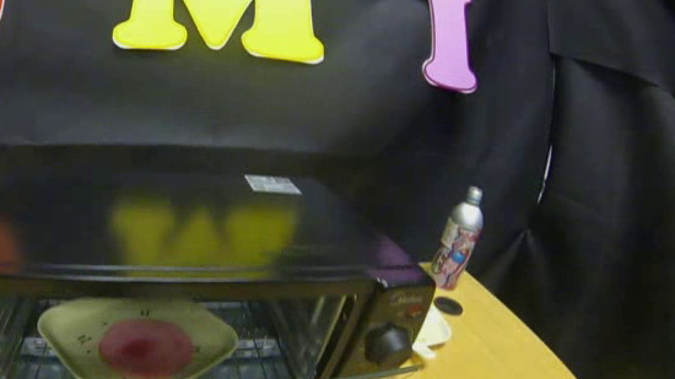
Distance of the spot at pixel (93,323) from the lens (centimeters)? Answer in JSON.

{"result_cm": 26.3}

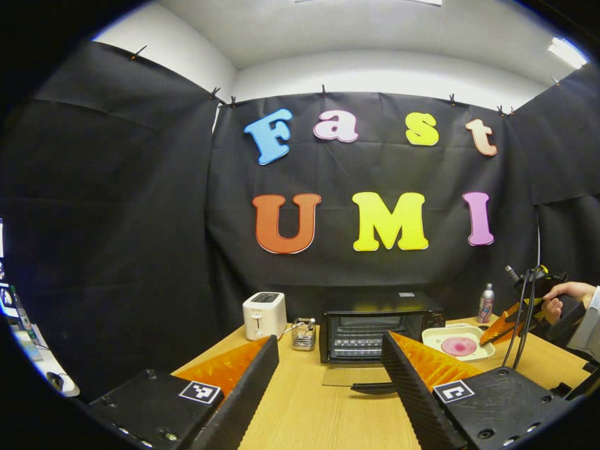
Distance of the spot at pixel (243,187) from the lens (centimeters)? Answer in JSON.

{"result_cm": 106.3}

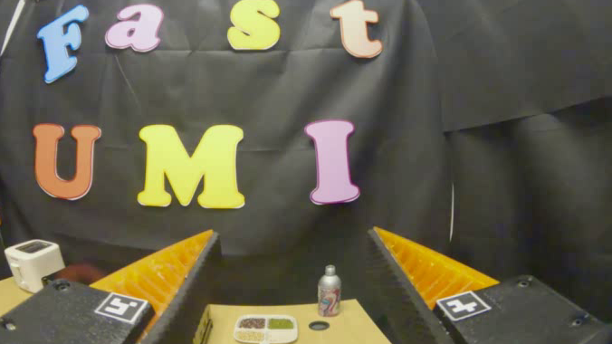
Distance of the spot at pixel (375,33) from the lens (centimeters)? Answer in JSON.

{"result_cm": 95.5}

